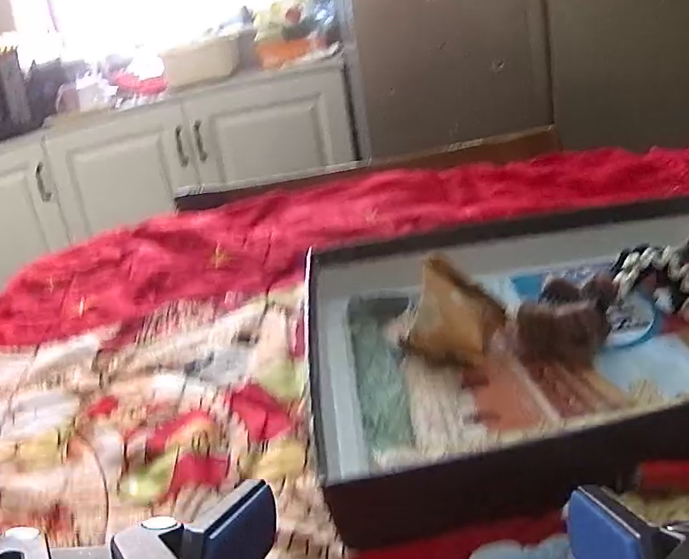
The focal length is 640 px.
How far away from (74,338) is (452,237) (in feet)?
0.933

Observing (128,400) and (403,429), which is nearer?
(403,429)

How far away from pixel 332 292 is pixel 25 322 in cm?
27.7

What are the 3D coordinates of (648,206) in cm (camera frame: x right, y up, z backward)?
(21.2, 5.5, -40.9)

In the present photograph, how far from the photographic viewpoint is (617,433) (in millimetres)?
218

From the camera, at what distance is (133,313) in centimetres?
46.3

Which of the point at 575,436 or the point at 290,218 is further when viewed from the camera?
the point at 290,218

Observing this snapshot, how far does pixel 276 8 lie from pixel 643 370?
1.796 m

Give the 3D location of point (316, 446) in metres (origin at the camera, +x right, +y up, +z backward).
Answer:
(-0.012, -0.064, -0.238)

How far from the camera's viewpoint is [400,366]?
0.336 m

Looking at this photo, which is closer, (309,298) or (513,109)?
(309,298)

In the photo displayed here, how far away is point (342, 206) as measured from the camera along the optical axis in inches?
22.89

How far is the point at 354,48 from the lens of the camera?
1346mm

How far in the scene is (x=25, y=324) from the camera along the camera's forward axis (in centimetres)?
48.3

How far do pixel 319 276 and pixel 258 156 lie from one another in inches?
56.43

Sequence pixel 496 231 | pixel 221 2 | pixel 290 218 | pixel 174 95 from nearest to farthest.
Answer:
pixel 496 231
pixel 290 218
pixel 174 95
pixel 221 2

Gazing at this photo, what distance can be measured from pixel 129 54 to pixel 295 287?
1819 mm

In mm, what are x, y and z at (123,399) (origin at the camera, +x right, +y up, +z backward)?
(-136, -70, -365)

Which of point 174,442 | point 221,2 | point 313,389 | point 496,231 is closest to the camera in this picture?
point 313,389

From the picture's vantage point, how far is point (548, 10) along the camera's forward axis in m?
1.321

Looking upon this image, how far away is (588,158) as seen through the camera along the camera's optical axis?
609 millimetres

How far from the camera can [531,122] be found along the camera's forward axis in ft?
4.672

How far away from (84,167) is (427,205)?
1.489 metres
